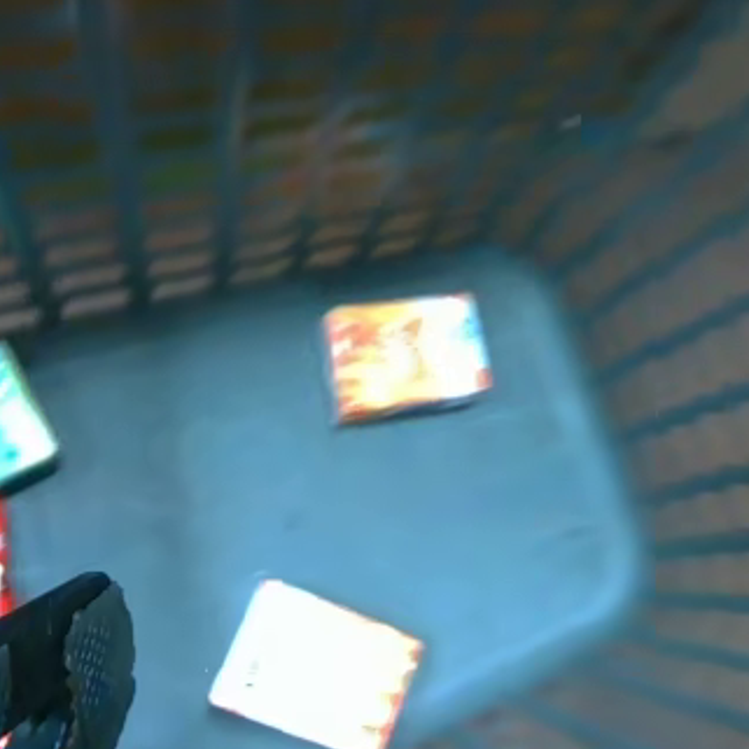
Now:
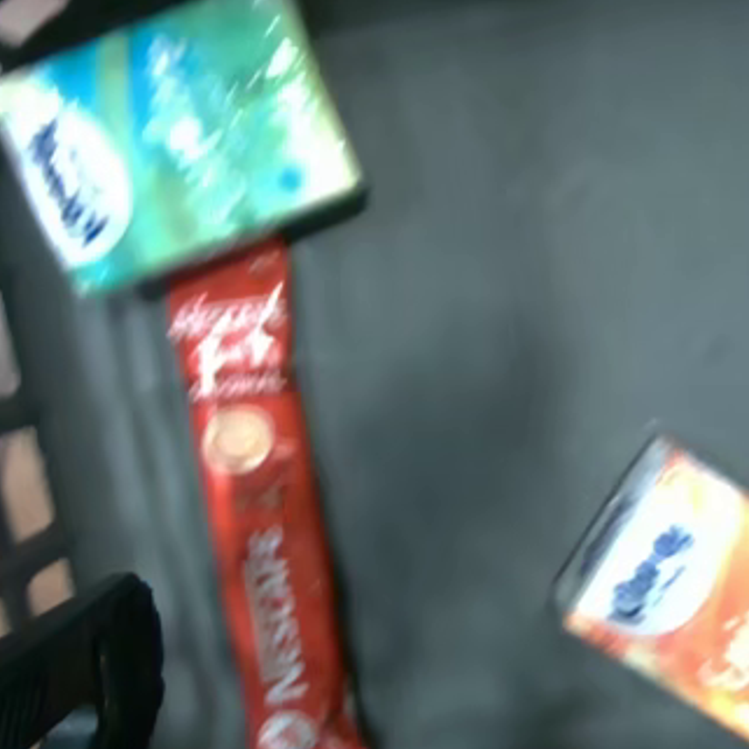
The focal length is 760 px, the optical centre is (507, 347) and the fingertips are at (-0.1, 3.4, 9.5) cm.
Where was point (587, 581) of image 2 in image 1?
[228, 679]
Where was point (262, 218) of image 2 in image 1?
out of view
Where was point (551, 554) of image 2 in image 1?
[206, 671]
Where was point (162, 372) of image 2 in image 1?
out of view
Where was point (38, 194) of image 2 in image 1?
out of view
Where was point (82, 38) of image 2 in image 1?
out of view
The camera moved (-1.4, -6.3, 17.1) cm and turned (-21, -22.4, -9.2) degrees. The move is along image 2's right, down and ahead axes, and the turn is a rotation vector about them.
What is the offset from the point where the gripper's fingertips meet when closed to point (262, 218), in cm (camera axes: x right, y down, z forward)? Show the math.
Same point in image 1: out of view, so can't triangulate
Depth by eye: about 18.1 cm
Right of the camera = (x - centre x) * depth / focal length = (262 - 507) * 18.1 / 760 = -5.8 cm
Down from the camera = (y - centre y) * depth / focal length = (218 - 347) * 18.1 / 760 = -3.1 cm
From the fingertips = (right, down, depth) - fingertips = (-5.8, -3.1, 18.1) - (-0.1, 3.4, 9.5) = (-5.7, -6.5, 8.6) cm
If I closed now, would that point be between the fingertips? no
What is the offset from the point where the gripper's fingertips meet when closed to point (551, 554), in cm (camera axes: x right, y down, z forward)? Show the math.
Same point in image 1: (206, 671)
Lens distortion: small
Corrected for the turn = (206, 671) rotated by (21, 22.4, 9.2) degrees = (509, 339)
Disparity in y = 339 - 554 = -215 px
Pixels from centre = 339 - 347 = -8 px
Depth = (focal length * move down - pixels from centre * move ahead) / disparity = (760 * (-6.3) - (-8) * 17.1) / (-215) = (-4788 - (-136.8)) / (-215) = -4651.2 / (-215) = 21.6 cm
Right of the camera = (x - centre x) * depth / focal length = (551 - 507) * 21.6 / 760 = 1.3 cm
Down from the camera = (y - centre y) * depth / focal length = (554 - 347) * 21.6 / 760 = 5.9 cm
From the fingertips = (right, down, depth) - fingertips = (1.3, 5.9, 21.6) - (-0.1, 3.4, 9.5) = (1.4, 2.5, 12.1) cm
If I closed now, would that point be between the fingertips? no
